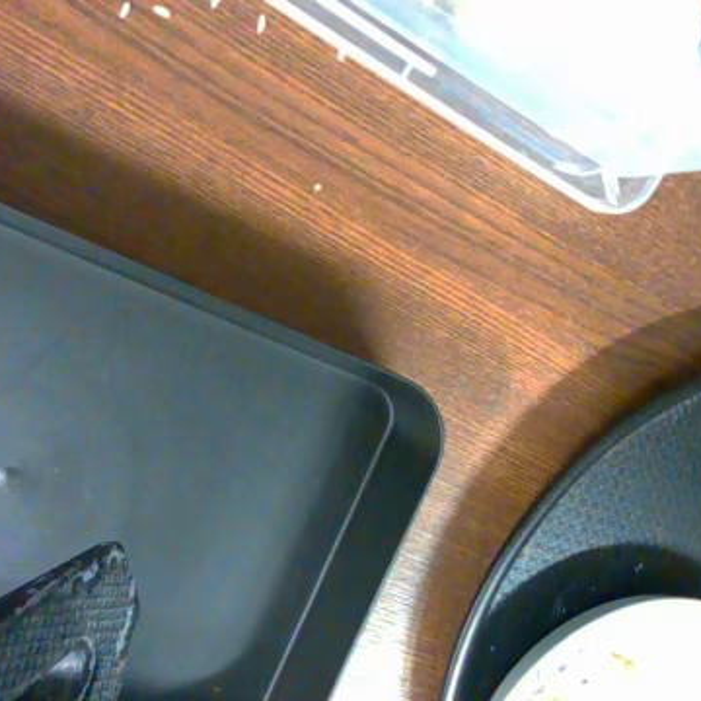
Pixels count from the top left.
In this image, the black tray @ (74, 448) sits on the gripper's left.
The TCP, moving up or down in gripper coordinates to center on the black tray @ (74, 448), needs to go 6.2cm down.
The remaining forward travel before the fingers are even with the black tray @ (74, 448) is 12.1cm.
